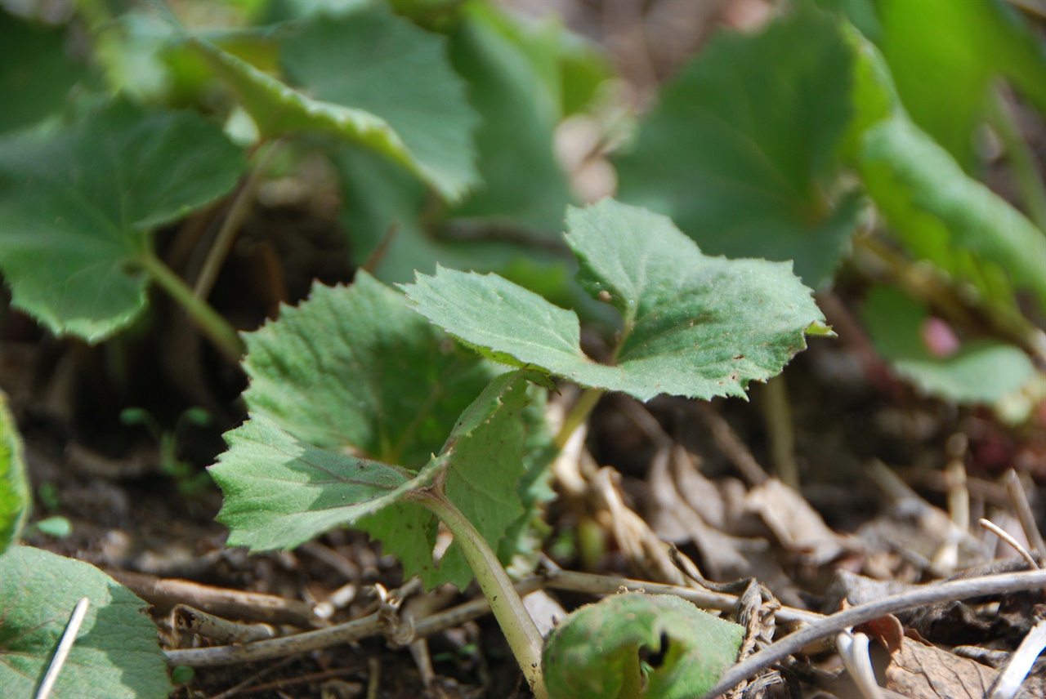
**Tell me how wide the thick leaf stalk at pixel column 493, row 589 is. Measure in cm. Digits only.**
0.4

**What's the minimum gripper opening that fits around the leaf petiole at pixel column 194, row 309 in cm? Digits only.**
0.4

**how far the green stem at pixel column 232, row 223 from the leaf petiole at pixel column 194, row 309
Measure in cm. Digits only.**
2.5

